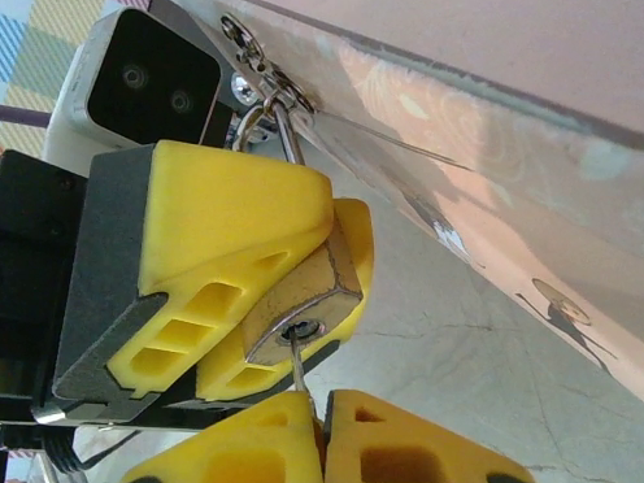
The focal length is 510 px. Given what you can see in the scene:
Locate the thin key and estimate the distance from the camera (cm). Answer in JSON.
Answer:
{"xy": [297, 364], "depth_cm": 11.7}

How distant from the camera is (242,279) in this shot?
10.1 centimetres

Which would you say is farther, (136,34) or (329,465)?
(136,34)

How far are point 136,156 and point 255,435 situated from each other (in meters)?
0.068

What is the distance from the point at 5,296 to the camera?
0.126 m

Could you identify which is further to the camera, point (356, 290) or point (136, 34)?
point (136, 34)

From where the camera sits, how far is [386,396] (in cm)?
25.1

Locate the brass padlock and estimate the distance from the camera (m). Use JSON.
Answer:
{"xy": [309, 290], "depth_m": 0.101}

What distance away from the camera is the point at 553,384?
0.190 m

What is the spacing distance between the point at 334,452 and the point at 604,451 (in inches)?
5.70

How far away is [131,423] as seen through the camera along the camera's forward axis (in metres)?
0.134

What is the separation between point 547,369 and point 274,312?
0.436ft

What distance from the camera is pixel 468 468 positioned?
0.065 m

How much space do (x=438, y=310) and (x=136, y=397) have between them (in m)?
0.152

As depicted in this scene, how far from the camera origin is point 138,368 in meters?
0.113

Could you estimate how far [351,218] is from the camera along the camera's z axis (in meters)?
0.113

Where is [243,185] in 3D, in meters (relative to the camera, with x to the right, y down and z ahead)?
(-0.016, -0.011, 0.102)

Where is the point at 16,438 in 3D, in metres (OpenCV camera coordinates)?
(-0.098, 0.063, 0.161)

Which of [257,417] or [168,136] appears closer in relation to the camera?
[257,417]
